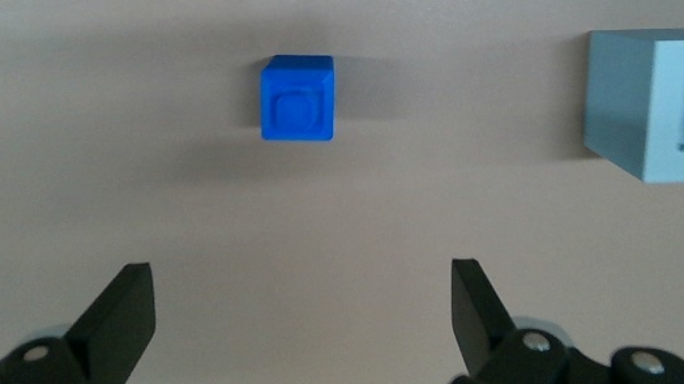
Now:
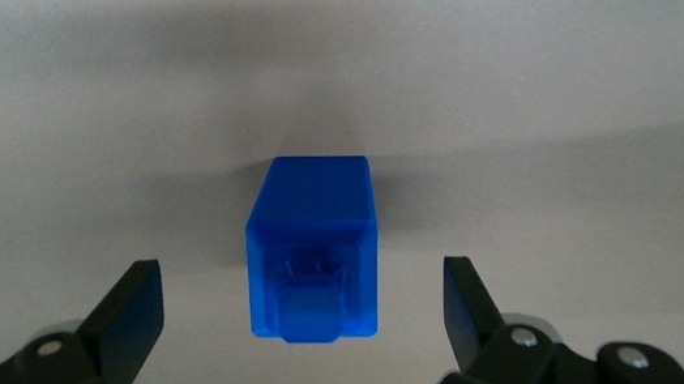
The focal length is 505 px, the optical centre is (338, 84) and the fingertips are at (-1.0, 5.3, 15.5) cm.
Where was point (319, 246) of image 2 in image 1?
[302, 82]
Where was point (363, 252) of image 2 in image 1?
[325, 84]
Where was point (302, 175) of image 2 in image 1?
[291, 59]
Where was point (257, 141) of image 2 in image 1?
[263, 44]
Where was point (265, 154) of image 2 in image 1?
[267, 52]
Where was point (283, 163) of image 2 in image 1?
[279, 56]
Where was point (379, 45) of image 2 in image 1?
out of view
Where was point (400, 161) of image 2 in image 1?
[353, 59]
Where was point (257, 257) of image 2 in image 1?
[267, 88]
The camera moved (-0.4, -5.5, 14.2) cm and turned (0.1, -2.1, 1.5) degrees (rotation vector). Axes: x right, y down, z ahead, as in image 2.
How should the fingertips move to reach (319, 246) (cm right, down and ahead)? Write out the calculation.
Same point in image 1: (302, 82)
Lens distortion: small
Without the rotation = (302, 82) rotated by (-0.1, 2.1, -1.5) degrees = (321, 84)
Disparity in y = 84 - 246 = -162 px
Pixels from centre = 84 - 84 = 0 px
Depth = (focal length · move down - pixels from centre · move ahead) / disparity = (505 · (-5.5) - 0 · 14.2) / (-162) = (-2777.5 - 0) / (-162) = -2777.5 / (-162) = 17.1 cm
Right of the camera = (x - centre x) · depth / focal length = (319 - 338) · 17.1 / 505 = -0.6 cm
Down from the camera = (y - centre y) · depth / focal length = (246 - 84) · 17.1 / 505 = 5.5 cm
Offset = (right, down, depth) - fingertips = (-0.6, 5.5, 17.1) - (-1.0, 5.3, 15.5) = (0.4, 0.2, 1.6) cm
If I closed now, would that point be between the fingertips? no
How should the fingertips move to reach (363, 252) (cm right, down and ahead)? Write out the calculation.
Same point in image 1: (325, 84)
Lens distortion: small
Without the rotation = (325, 84) rotated by (-0.1, 2.1, -1.5) degrees = (344, 85)
Disparity in y = 85 - 252 = -167 px
Pixels from centre = 85 - 84 = 1 px
Depth = (focal length · move down - pixels from centre · move ahead) / disparity = (505 · (-5.5) - 1 · 14.2) / (-167) = (-2777.5 - 14.2) / (-167) = -2791.7 / (-167) = 16.7 cm
Right of the camera = (x - centre x) · depth / focal length = (363 - 338) · 16.7 / 505 = 0.8 cm
Down from the camera = (y - centre y) · depth / focal length = (252 - 84) · 16.7 / 505 = 5.6 cm
Offset = (right, down, depth) - fingertips = (0.8, 5.6, 16.7) - (-1.0, 5.3, 15.5) = (1.8, 0.3, 1.2) cm
If I closed now, would that point be between the fingertips? maybe
